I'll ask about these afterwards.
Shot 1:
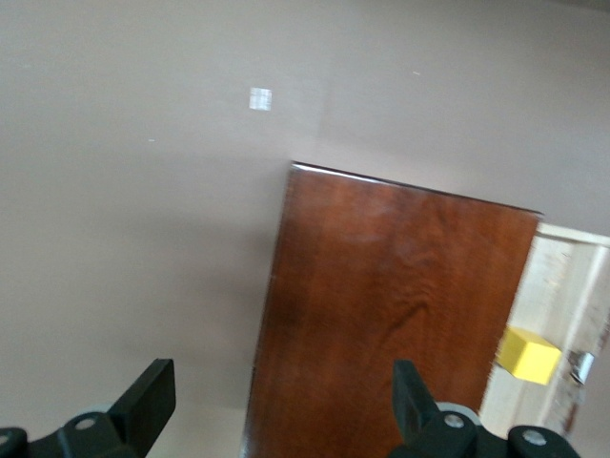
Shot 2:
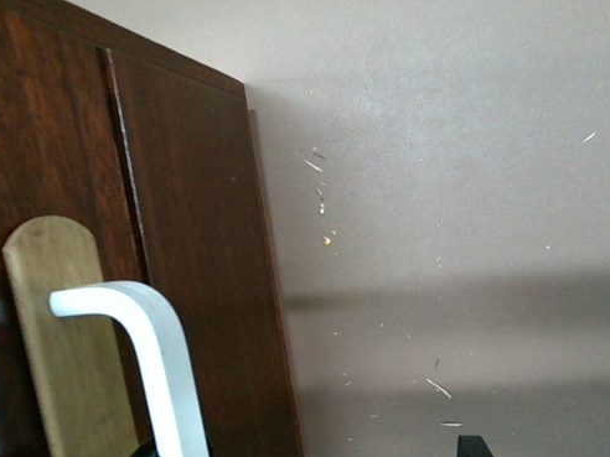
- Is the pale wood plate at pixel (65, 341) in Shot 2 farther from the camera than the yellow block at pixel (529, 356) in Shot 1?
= Nope
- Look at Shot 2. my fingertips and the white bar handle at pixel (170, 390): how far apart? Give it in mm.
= 59
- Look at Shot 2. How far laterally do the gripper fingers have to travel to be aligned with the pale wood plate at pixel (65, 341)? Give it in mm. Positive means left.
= 70
